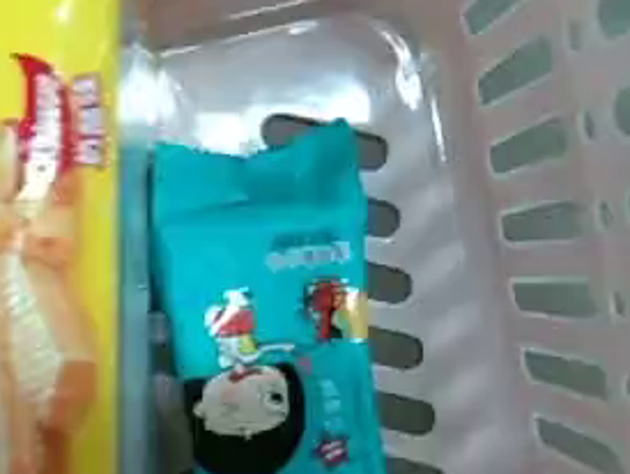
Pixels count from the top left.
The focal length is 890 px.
distance from camera to the teal packet at pixel (288,399), in mm? If something is missing from the image, reply "skip".
Depth: 210 millimeters.

distance camera the spot at (60,164)
(in mm)
Roughly 147 millimeters from the viewpoint.

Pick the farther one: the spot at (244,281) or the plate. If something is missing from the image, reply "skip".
skip

what depth is the yellow-orange pack at
(in mm)
If something is missing from the image, reply "skip".
The camera is 145 millimeters from the yellow-orange pack.

